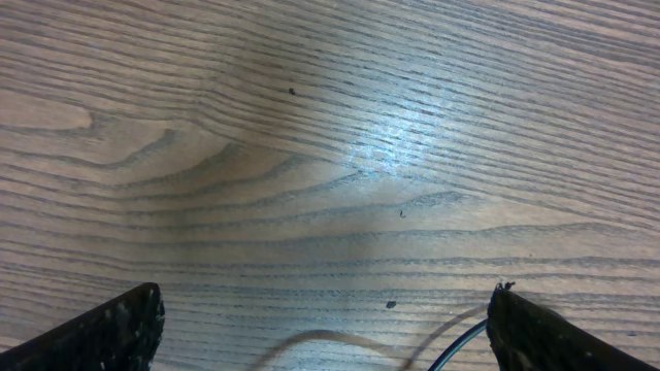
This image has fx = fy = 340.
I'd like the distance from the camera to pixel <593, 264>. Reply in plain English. The camera is 7.2 in from pixel <593, 264>.
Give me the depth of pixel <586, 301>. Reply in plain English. 7.3 in or so.
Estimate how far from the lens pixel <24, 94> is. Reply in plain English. I'd say 6.2 in.
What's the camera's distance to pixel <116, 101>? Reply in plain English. About 6.3 in.
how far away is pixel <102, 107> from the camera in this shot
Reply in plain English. Estimated at 6.3 in.
